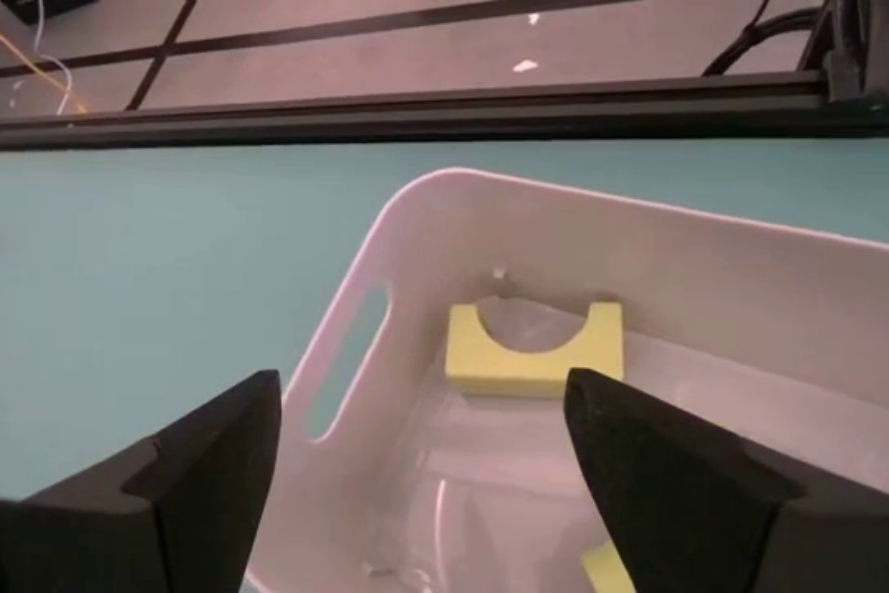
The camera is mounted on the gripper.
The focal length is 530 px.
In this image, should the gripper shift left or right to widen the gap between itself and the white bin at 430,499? left
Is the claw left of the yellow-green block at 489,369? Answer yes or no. yes
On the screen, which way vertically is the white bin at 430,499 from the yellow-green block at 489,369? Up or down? down
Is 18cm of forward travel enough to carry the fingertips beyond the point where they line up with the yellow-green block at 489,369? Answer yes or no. yes
